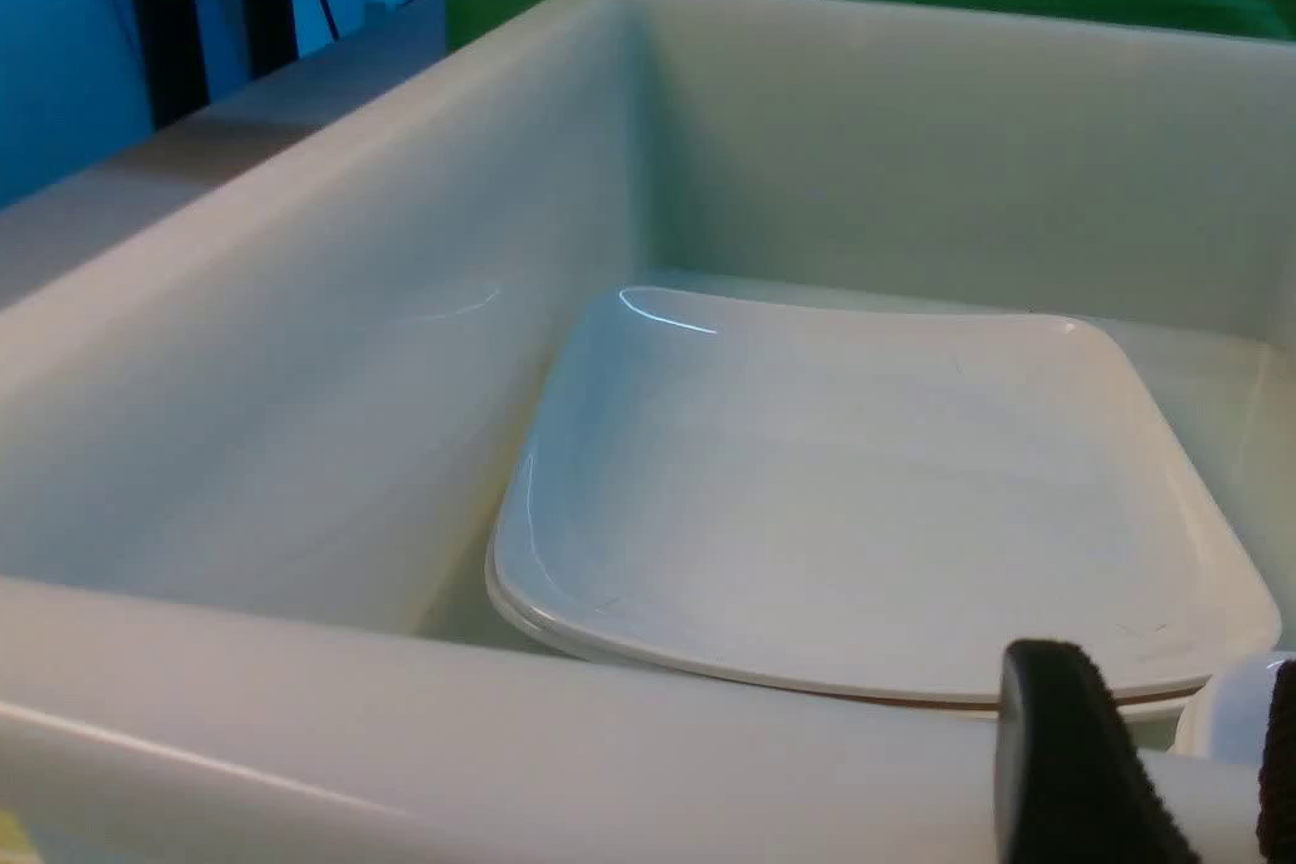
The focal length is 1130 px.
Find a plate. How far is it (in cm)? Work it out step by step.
Pixel: (835, 497)
Opposite edges: (515, 476), (1227, 525)
Size in pixels = sqrt((1227 - 515)**2 + (525 - 476)**2) = 714 px
Real size ~ 23.7 cm
Depth = focal length * real size / size in pixels = 1130 * 23.7 / 714 = 37.5 cm
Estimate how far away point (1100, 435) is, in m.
0.440
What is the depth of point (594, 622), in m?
0.315
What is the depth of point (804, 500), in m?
0.396
